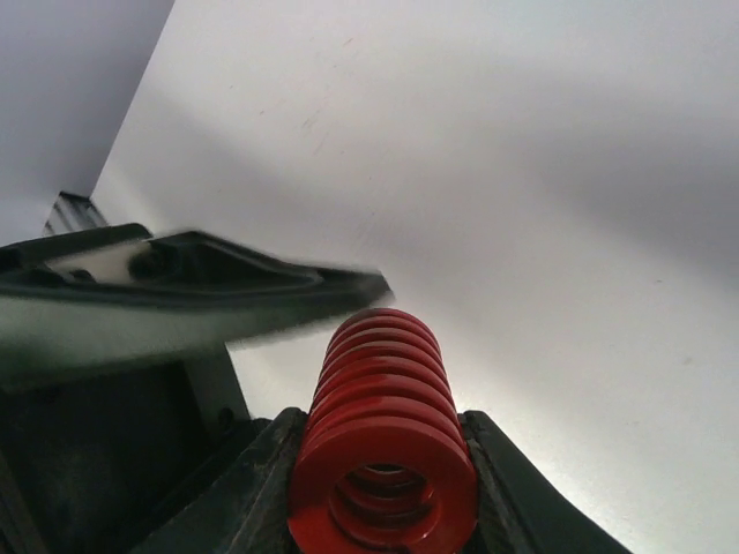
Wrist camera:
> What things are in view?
Red ribbed coil-like part, dark pointed part, dark frame, pale surface
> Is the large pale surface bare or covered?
Mostly bare, with faint marks
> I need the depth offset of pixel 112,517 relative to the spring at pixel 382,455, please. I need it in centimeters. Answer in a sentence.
My estimate is 4.3 centimeters.
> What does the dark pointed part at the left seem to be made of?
It seems to be made of hard plastic or painted metal.
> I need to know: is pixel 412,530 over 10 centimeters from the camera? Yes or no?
no
